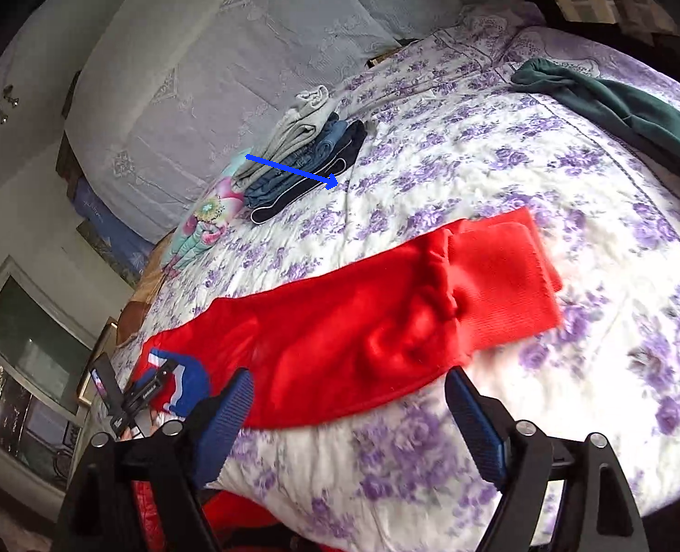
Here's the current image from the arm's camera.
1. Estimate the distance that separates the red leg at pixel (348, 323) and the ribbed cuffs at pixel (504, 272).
116 mm.
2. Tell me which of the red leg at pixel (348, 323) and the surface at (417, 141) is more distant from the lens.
The surface at (417, 141).
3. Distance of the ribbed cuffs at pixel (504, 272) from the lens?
125 mm.
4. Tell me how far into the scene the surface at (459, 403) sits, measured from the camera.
88 mm.
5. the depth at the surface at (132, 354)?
658 mm.
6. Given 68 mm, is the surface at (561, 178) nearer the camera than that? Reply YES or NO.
NO.
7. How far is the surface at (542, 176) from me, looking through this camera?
181 mm.
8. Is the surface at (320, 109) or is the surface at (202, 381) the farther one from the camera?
The surface at (320, 109).
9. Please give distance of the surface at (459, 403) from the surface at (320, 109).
540 mm.
